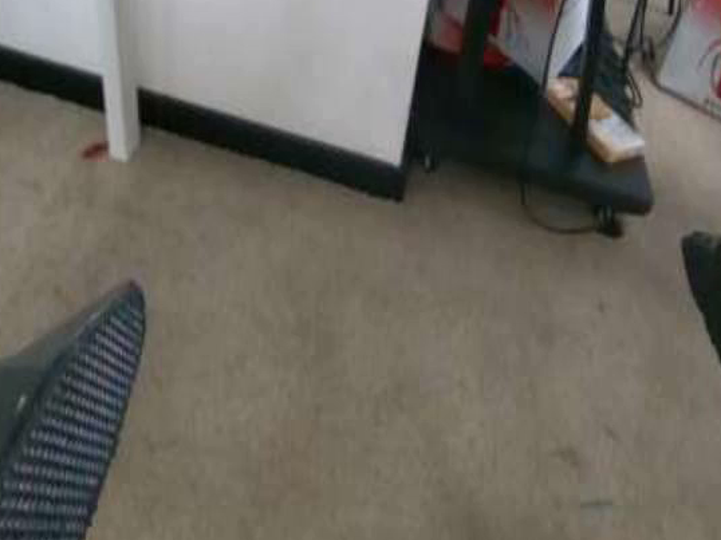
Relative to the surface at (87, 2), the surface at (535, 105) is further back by 182 mm.
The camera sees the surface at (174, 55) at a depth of 982 mm.
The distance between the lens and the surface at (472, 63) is 1030 mm.
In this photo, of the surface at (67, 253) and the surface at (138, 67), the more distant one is the surface at (138, 67).
